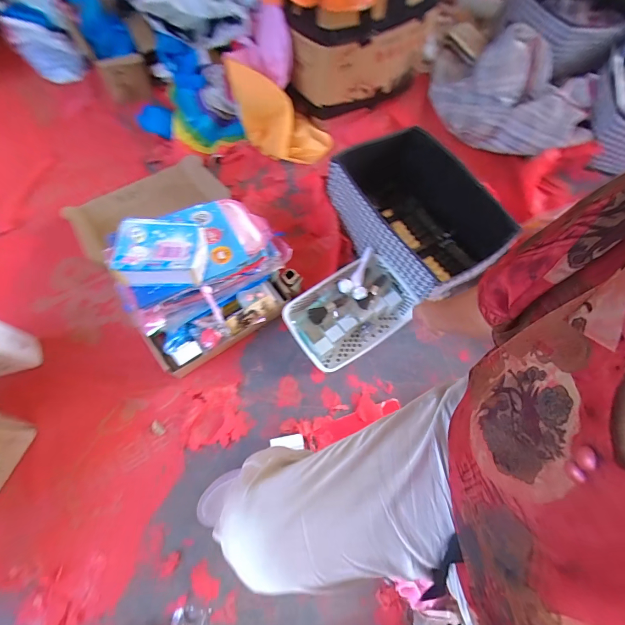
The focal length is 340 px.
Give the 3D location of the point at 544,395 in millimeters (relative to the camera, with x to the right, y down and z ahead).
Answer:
(148, 53, 219)

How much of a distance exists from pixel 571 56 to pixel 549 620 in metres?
1.606

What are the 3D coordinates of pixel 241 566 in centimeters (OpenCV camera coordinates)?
(-6.5, 22.9, 31.0)

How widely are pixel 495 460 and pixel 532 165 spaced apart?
1122 mm

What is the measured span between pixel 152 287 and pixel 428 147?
80.2cm

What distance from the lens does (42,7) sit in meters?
1.017

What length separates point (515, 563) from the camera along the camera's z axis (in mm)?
217

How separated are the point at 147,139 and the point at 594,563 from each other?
1.263m

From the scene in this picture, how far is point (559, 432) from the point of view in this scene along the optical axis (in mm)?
200

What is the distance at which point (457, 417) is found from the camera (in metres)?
0.317

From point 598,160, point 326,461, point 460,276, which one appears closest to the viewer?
point 326,461

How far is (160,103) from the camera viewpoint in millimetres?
1109

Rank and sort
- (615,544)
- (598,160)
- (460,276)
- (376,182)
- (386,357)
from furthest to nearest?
(598,160) > (376,182) > (386,357) > (460,276) > (615,544)

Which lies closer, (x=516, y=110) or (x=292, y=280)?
(x=292, y=280)

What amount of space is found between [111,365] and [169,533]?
38.0 cm

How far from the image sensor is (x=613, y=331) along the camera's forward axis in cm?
16.4

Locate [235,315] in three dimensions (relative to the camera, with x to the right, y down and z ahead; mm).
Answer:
(-176, 6, 781)

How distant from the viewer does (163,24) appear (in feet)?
3.206

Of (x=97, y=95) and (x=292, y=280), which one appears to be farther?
(x=97, y=95)

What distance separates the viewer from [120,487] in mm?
720

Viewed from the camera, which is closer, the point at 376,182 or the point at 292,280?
the point at 292,280

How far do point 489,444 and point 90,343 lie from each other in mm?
856

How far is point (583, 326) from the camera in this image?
0.179 meters
